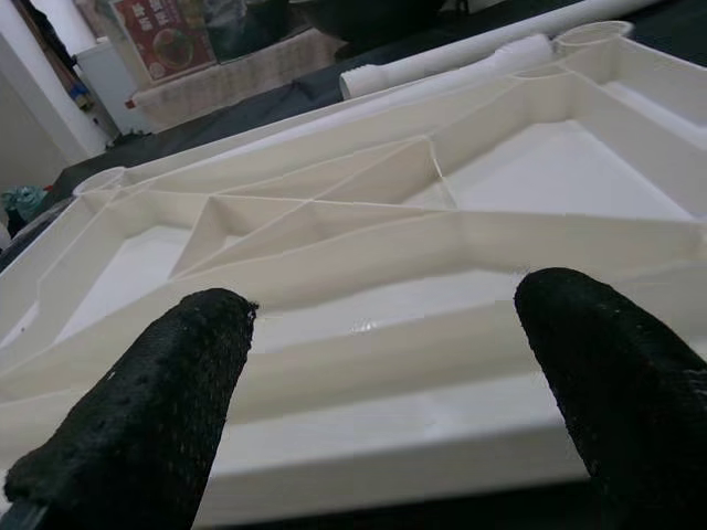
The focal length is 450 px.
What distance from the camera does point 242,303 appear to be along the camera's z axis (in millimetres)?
101

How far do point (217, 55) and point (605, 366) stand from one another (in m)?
1.068

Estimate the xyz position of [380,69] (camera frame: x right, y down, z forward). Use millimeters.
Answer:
(17, -174, 394)

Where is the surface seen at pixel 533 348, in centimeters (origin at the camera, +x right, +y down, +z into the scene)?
(3.7, 1.7, 9.7)

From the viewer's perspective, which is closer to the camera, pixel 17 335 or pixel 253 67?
pixel 17 335

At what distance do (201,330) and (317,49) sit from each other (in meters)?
1.023

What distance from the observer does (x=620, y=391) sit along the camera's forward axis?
67 mm

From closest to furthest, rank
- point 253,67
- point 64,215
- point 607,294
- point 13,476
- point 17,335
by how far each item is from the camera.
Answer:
point 13,476 → point 607,294 → point 17,335 → point 64,215 → point 253,67

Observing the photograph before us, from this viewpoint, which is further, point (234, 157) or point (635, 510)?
point (234, 157)

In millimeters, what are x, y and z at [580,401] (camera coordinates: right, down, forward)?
(38, 23, 79)

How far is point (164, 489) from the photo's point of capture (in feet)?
0.205

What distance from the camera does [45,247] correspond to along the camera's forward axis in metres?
0.298

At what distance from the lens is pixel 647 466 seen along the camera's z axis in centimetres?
6.2

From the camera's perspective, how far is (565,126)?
27.5cm

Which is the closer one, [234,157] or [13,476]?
[13,476]

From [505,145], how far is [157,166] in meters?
0.274

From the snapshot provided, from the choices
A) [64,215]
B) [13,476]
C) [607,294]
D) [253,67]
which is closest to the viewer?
[13,476]

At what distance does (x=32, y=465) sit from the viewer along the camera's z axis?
0.176ft

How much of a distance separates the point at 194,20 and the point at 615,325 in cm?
109.0

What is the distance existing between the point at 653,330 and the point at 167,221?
13.13 inches

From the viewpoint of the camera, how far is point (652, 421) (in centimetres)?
6.1

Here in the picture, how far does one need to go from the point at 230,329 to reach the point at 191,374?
0.74 inches

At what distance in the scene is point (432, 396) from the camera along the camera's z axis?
0.462 feet
